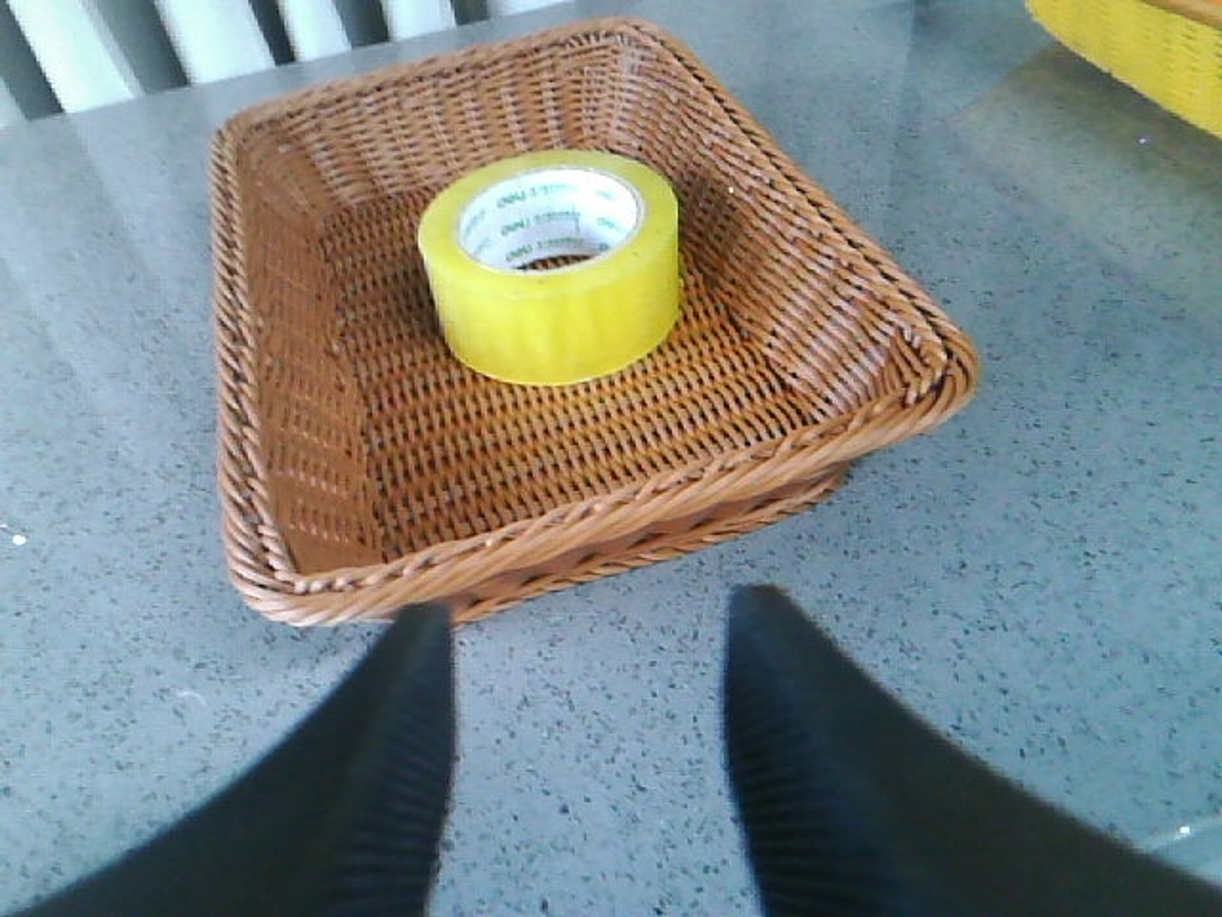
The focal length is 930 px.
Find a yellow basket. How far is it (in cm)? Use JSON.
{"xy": [1159, 46], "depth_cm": 47.3}
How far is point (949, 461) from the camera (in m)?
0.358
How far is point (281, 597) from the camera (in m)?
0.259
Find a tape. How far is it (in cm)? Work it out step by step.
Pixel: (558, 325)
Endpoints: (429, 271), (677, 264)
Apparent span = √((677 − 429)² + (271 − 264)²) = 248 px
Actual span ≈ 10.2 cm
Depth = focal length × actual span / apparent span = 930 × 10.2 / 248 = 38.2 cm
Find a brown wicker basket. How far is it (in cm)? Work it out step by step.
Pixel: (392, 476)
Endpoints: (220, 401), (853, 227)
Apparent span = √((853 − 220)² + (401 − 227)²) = 656 px
Actual span ≈ 23.9 cm
Depth = focal length × actual span / apparent span = 930 × 23.9 / 656 = 33.9 cm
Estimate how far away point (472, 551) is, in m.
0.264
